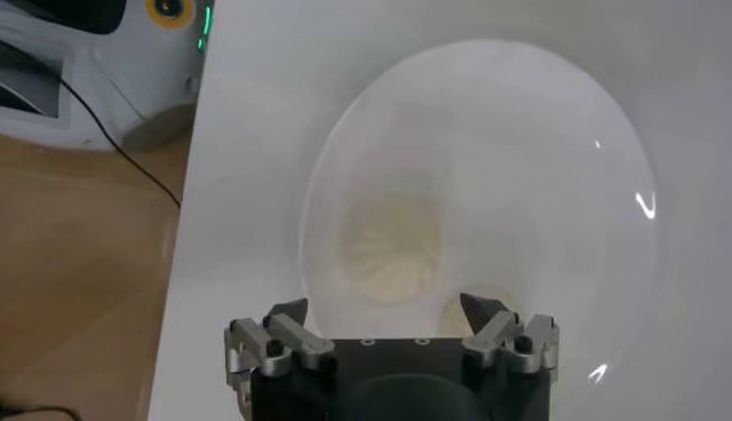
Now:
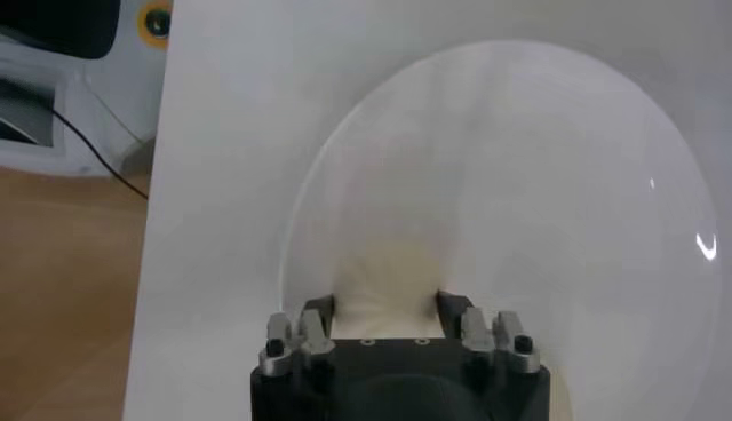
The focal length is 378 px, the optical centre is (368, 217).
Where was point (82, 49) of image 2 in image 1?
[91, 24]
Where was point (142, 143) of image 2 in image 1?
[145, 120]
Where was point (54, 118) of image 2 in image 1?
[62, 91]
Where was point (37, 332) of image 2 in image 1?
[29, 300]
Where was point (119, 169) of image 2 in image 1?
[121, 144]
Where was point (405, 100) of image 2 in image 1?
[402, 84]
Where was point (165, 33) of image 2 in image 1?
[173, 14]
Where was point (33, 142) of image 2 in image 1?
[39, 112]
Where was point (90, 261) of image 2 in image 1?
[85, 233]
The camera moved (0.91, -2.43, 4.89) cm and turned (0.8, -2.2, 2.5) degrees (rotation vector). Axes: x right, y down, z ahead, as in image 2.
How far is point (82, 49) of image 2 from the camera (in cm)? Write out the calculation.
Same point in image 1: (91, 24)
Lens distortion: small
Corrected for the turn = (91, 24) rotated by (-0.8, 2.2, -2.5) degrees = (107, 47)
Shift in x = 107 − 82 = 25 px
Pixels from centre = 107 − 368 = -261 px
Depth = (focal length × move right − pixels from centre × move ahead) ÷ shift = (378 × 0.91 − (-261) × 4.89) ÷ 25 = (343.98 − (-1276.29)) ÷ 25 = 1620.27 ÷ 25 = 64.8 cm
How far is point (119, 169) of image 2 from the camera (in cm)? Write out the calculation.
Same point in image 1: (121, 144)
Lens distortion: small
Corrected for the turn = (121, 144) rotated by (-0.8, 2.2, -2.5) degrees = (139, 161)
Shift in x = 139 − 119 = 20 px
Pixels from centre = 139 − 368 = -229 px
Depth = (focal length × move right − pixels from centre × move ahead) ÷ shift = (378 × 0.91 − (-229) × 4.89) ÷ 20 = (343.98 − (-1119.81)) ÷ 20 = 1463.79 ÷ 20 = 73.2 cm
